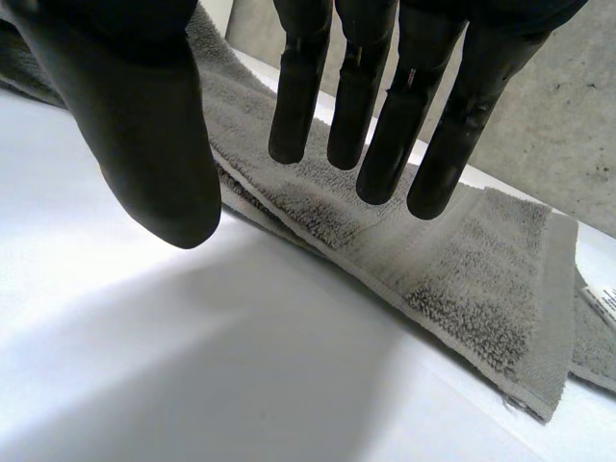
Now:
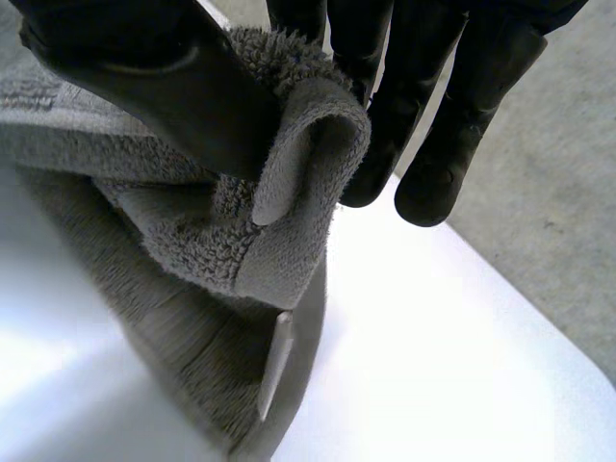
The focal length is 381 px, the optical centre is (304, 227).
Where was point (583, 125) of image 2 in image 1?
out of view
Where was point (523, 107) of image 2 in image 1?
out of view
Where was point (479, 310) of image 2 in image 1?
out of view
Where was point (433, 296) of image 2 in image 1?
out of view
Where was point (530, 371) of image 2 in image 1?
out of view
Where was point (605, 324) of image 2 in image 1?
out of view
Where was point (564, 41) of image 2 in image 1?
out of view
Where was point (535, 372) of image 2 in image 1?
out of view
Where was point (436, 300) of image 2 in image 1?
out of view
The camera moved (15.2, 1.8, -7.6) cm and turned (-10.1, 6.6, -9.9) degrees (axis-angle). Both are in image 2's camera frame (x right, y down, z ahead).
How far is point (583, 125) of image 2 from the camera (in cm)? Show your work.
Same point in image 1: out of view, so can't triangulate
Depth ≈ 52.0 cm
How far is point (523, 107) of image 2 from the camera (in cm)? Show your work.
Same point in image 1: out of view, so can't triangulate
Depth ≈ 55.3 cm
